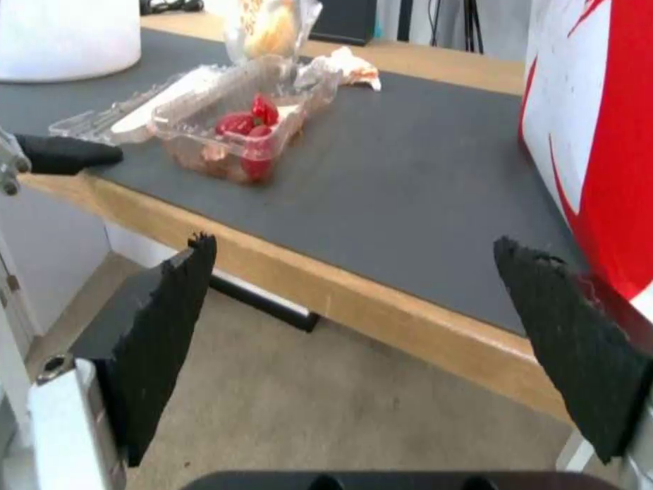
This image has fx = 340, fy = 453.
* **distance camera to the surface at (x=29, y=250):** 1082 mm
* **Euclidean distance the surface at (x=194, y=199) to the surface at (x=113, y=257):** 1458 mm
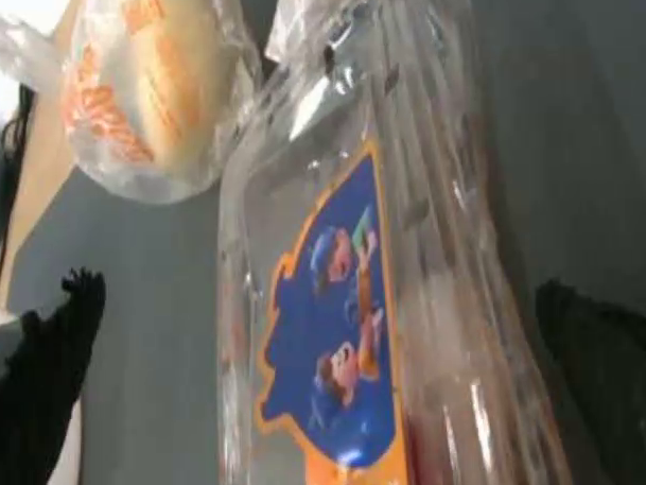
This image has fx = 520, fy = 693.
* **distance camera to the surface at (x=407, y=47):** 174 mm
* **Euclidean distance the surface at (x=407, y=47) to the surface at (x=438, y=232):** 52 mm
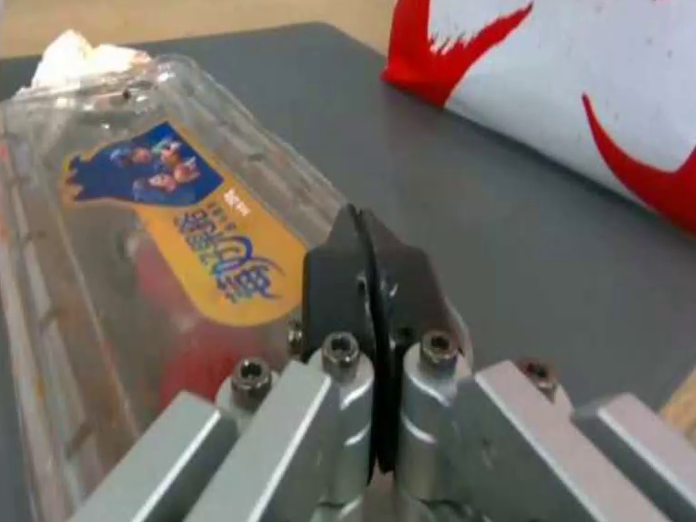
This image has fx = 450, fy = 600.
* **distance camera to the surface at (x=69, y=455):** 130 mm
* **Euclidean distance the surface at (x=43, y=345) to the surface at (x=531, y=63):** 263 mm
